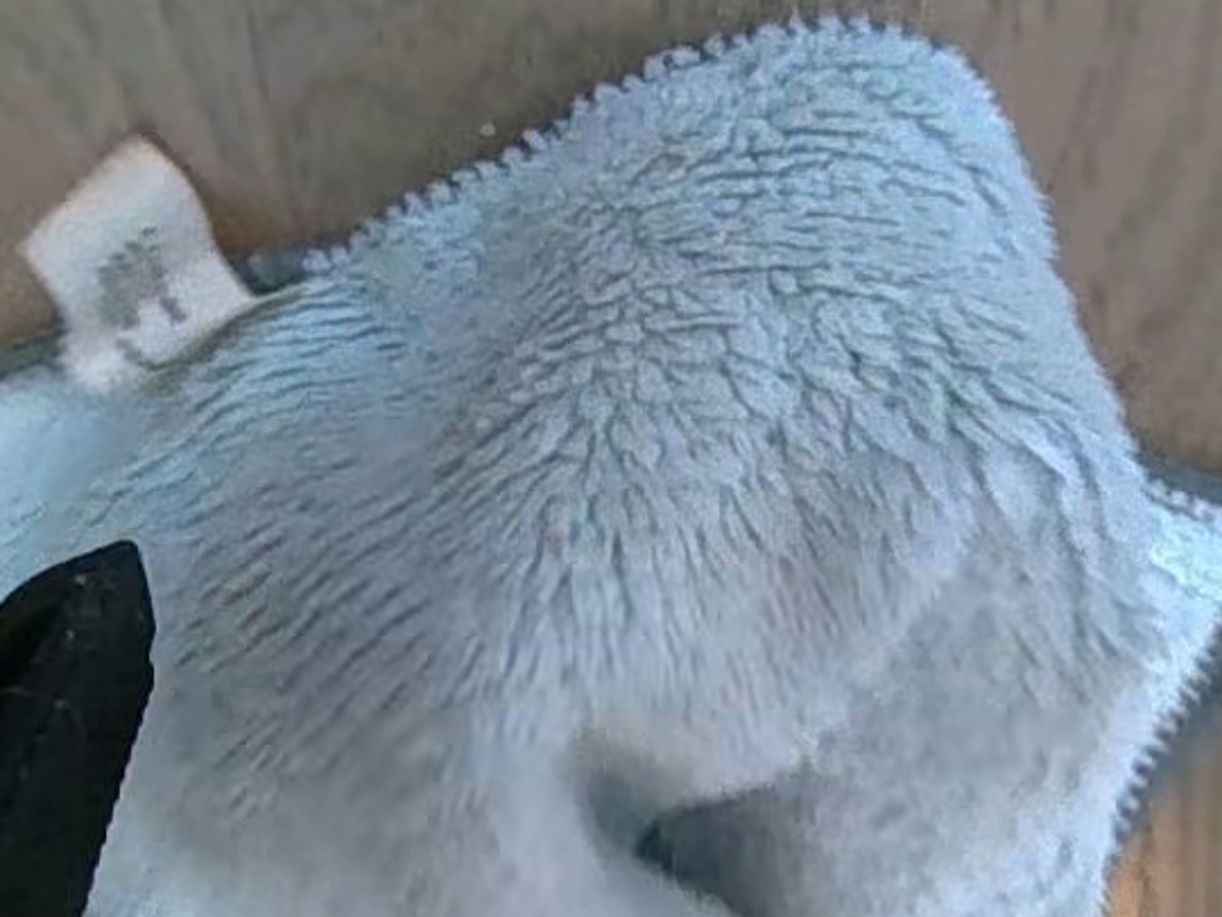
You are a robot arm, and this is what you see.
In terms of width, is the small white tag at x=134, y=263 larger than 0.9 cm? Answer yes or no.
Answer: yes
In the wrist camera image, which vertical direction is the small white tag at x=134, y=263 from the cloth at x=618, y=589? Reply with down or up.
Answer: up
which way does the small white tag at x=134, y=263 need to move to get to the cloth at x=618, y=589? left or right?
Answer: right
